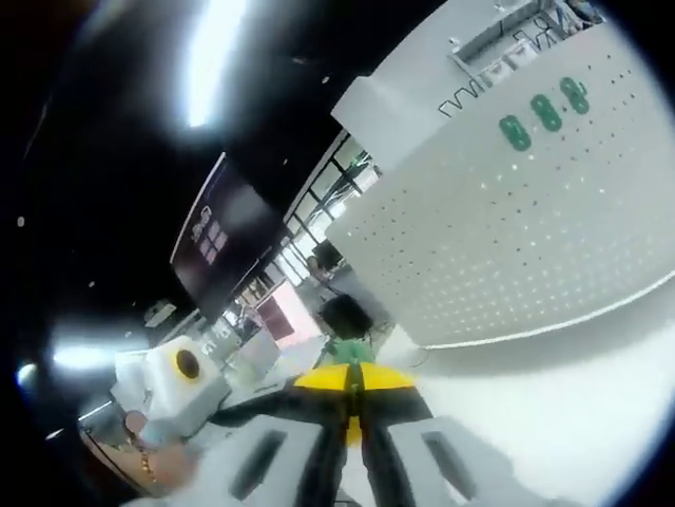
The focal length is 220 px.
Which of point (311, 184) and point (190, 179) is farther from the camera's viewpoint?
point (311, 184)

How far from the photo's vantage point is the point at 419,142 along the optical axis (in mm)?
2354

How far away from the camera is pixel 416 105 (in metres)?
2.150

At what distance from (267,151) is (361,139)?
1.339 meters

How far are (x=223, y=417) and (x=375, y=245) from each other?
0.353 meters

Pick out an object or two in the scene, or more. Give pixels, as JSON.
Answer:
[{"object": "green-capped hook", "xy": [348, 352]}]

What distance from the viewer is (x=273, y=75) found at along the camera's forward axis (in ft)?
5.201

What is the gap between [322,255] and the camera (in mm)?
3142

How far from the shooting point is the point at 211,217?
1.982 feet

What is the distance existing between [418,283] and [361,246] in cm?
12.9

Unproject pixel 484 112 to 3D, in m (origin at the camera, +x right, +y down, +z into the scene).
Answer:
(0.151, -0.167, 0.179)

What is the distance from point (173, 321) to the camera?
13.548 ft

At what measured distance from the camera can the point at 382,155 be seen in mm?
2677

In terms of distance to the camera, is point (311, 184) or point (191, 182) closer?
point (191, 182)

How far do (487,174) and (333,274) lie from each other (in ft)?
9.481

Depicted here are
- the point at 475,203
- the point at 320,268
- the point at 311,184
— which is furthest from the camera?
the point at 311,184

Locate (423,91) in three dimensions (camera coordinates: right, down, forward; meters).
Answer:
(0.855, -2.010, 2.012)

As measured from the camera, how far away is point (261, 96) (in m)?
1.769
